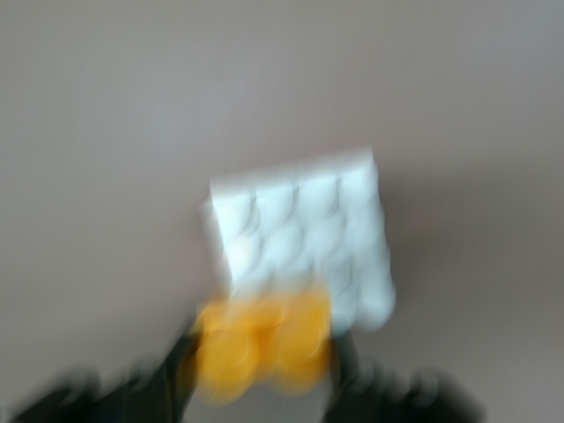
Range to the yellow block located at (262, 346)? 15.6 cm.
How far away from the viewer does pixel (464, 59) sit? 25.7 cm.
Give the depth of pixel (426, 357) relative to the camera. 30.4 cm.
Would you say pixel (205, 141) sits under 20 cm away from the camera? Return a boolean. False
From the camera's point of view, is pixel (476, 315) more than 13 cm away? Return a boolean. True
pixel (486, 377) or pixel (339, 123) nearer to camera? Pixel (339, 123).
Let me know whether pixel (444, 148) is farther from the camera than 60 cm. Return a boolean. False
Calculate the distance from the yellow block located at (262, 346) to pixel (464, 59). 25.2 cm.
